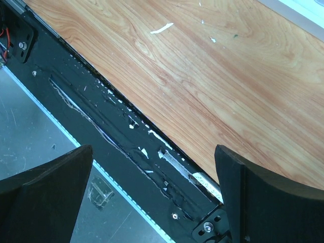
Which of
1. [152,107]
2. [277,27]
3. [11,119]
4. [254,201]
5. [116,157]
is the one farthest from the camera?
[11,119]

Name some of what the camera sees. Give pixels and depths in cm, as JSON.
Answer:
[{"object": "wooden table", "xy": [232, 76], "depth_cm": 25.9}]

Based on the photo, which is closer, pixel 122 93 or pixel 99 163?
pixel 122 93

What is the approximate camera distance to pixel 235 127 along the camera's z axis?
0.27 metres

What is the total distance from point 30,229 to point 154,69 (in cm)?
25.1

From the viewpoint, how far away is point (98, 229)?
40.1cm

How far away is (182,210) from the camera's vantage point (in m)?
0.32

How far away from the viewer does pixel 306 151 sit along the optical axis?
0.24m

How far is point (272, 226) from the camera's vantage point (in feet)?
0.24

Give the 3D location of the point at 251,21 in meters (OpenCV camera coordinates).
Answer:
(0.100, -0.112, 0.240)

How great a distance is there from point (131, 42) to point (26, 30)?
221mm

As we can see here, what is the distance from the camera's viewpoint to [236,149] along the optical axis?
10.73 inches

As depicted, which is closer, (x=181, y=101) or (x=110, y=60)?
(x=181, y=101)

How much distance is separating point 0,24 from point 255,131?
1.548ft

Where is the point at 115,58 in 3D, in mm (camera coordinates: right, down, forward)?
(-69, -94, 324)

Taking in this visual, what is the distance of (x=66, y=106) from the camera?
14.94 inches

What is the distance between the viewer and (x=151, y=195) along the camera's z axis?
337 millimetres

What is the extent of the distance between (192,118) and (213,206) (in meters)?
0.12
